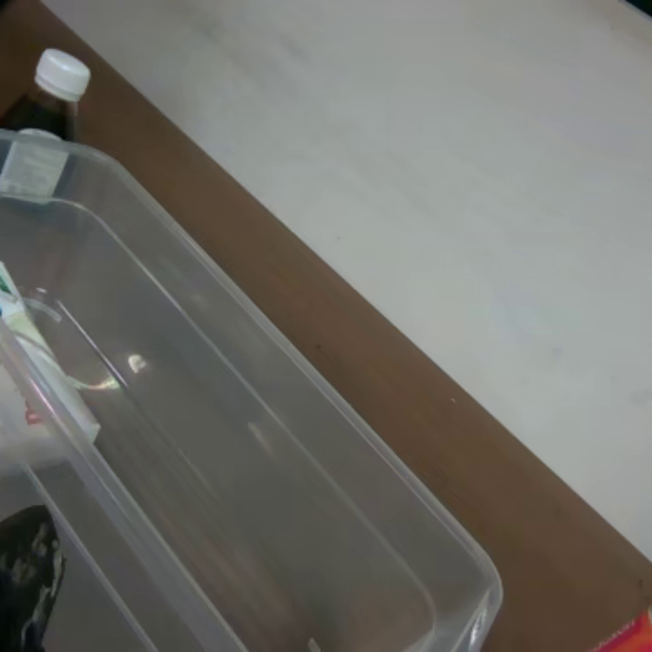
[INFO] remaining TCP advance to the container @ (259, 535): 17 centimetres
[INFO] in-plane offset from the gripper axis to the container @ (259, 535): Left: 5 centimetres / down: 16 centimetres
